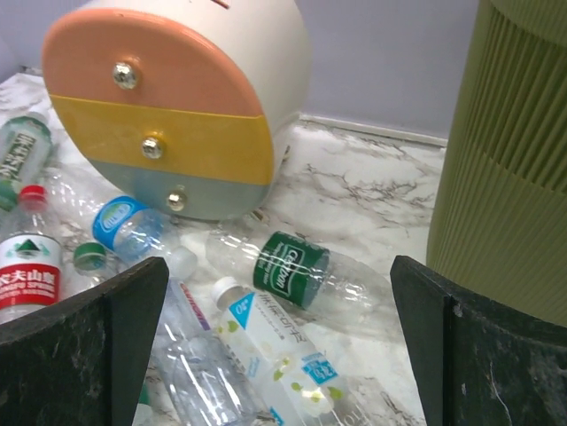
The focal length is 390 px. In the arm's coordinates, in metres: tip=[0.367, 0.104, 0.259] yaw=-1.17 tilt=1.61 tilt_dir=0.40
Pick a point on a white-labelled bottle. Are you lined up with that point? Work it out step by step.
White-labelled bottle: at (27, 277)
Spot straight below the gripper: (299, 404)
Gap right in the image ~ -0.266 m
Gap up in the image ~ 0.123 m
Image right, in the arm's axes = (cos(yaw), sin(yaw)) = (cos(-1.17), sin(-1.17)) = (0.390, -0.921)
Image up, in the arm's axes = (-sin(yaw), cos(yaw)) = (0.921, 0.390)
Move = gap right * image right + gap up * image up = -0.266 * (0.390, -0.921) + 0.123 * (0.921, 0.390) = (0.010, 0.293) m
New position = tip + move = (0.367, 0.104) + (0.010, 0.293) = (0.377, 0.397) m
Length of the move = sqrt(0.010**2 + 0.293**2) = 0.293 m
Lined up (within 0.02 m)? 0.293 >= 0.02, so no
